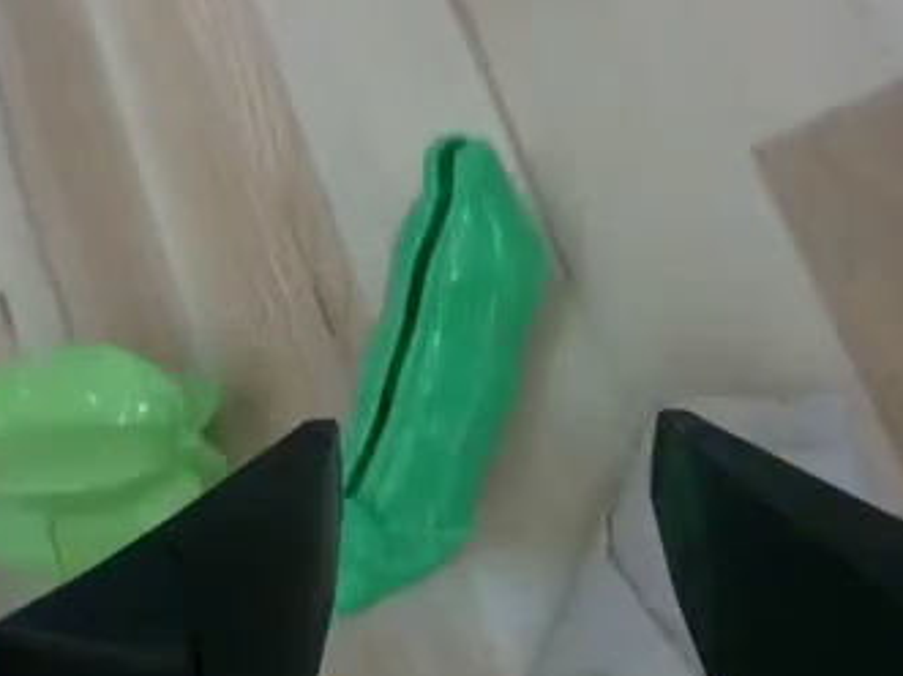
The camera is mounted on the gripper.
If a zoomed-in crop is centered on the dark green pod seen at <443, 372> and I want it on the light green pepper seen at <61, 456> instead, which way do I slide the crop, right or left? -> Left.
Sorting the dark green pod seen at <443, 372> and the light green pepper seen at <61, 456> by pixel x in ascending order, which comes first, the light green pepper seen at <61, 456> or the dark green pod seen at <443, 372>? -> The light green pepper.
